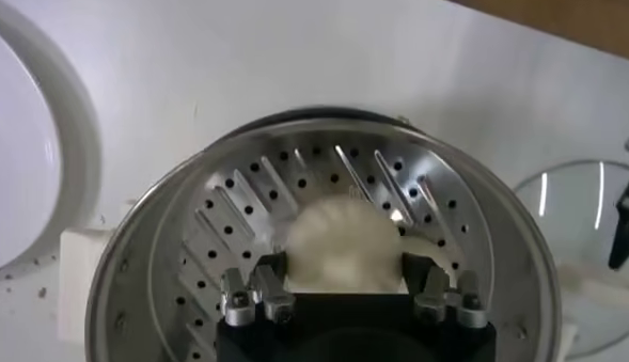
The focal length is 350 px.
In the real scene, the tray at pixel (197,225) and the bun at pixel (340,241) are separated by 4.6 in, point to point.
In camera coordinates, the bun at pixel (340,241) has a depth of 8.8 in.
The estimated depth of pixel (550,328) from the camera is 8.7 in.
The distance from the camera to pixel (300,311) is 5.9 in.
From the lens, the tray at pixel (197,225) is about 10.7 in away.
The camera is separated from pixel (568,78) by 15.3 in.
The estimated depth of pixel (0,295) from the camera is 17.5 in.
